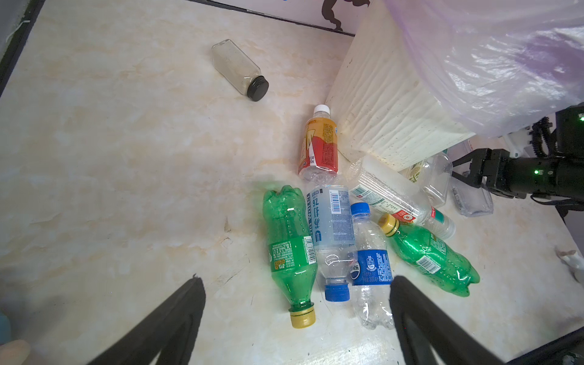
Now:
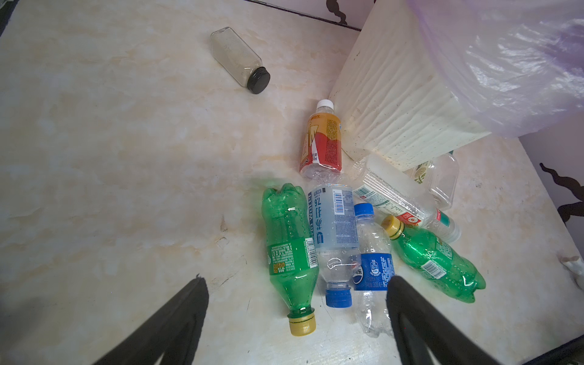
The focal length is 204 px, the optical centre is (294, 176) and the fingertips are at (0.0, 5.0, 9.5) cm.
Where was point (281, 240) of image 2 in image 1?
[281, 239]
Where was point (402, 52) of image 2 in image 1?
[390, 60]
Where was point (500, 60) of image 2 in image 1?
[475, 68]
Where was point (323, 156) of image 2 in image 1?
[320, 159]
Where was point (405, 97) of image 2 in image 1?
[394, 102]
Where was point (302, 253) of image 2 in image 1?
[301, 250]
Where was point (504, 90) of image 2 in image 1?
[481, 94]
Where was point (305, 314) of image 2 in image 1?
[305, 308]
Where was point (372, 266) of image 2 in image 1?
[368, 262]
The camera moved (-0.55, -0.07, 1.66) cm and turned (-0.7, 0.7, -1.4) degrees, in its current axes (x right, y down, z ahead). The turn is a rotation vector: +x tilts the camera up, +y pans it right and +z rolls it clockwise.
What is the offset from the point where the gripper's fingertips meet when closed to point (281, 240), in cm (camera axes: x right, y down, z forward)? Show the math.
In image 1: (281, 239)
Lens distortion: small
Without the rotation = (281, 239) rotated by (0.7, -0.7, 1.4) degrees = (277, 236)
Parallax in x = 277 - 281 = -4 px, too small to triangulate
Depth by eye ≈ 23.5 cm
Right of the camera ≈ -1.5 cm
Down from the camera ≈ 7.0 cm
From the fingertips = (right, down, depth) - fingertips = (-1.5, 7.0, 23.5) - (0.0, 5.0, 9.5) = (-1.5, 2.0, 14.0) cm
Between the fingers? no
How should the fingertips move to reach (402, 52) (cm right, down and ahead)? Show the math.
In image 1: (390, 60)
Lens distortion: small
Without the rotation = (390, 60) rotated by (0.7, -0.7, 1.4) degrees = (390, 60)
Parallax in x = 390 - 402 = -12 px
Pixels from centre = 390 - 294 = 96 px
Depth = (focal length · move right - pixels from centre · move ahead) / parallax = (204 · (-0.55) - 96 · 1.66) / (-12) = (-112.2 - 159.36) / (-12) = -271.56 / (-12) = 22.6 cm
Right of the camera ≈ 12.0 cm
Down from the camera ≈ -12.9 cm
From the fingertips = (right, down, depth) - fingertips = (12.0, -12.9, 22.6) - (0.0, 5.0, 9.5) = (12.0, -17.9, 13.1) cm
Between the fingers? no
